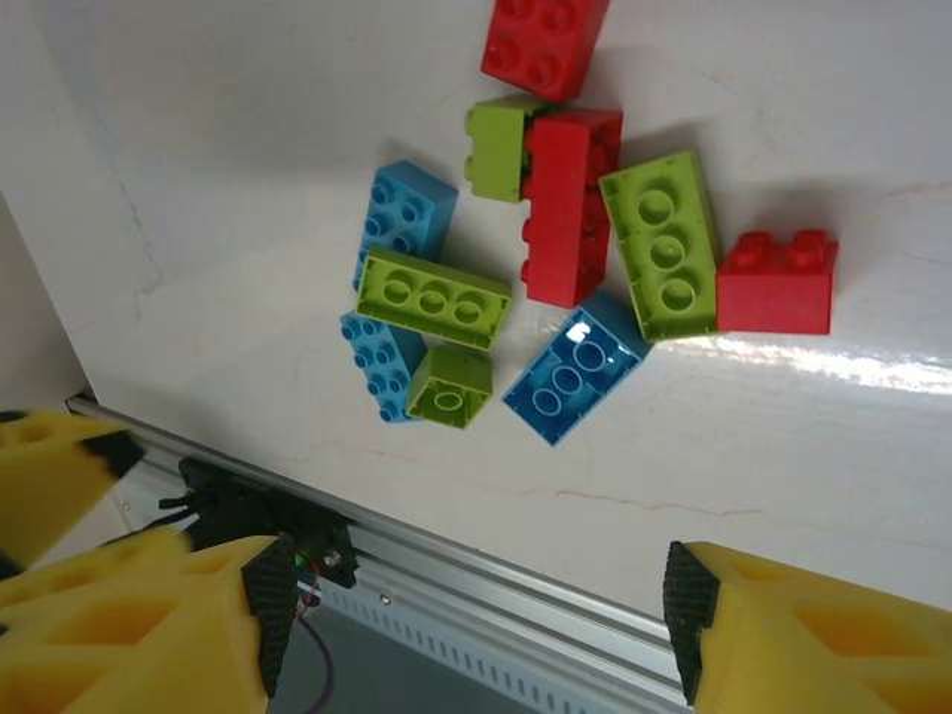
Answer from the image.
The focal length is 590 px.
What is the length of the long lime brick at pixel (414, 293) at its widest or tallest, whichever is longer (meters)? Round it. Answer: 0.06 m.
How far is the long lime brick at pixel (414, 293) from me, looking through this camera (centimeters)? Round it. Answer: 26 cm.
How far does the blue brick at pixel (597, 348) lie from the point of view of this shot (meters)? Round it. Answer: 0.23 m.
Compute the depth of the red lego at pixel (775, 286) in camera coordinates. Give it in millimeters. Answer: 171 mm.
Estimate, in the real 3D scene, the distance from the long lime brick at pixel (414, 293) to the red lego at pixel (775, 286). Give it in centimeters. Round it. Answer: 14 cm.
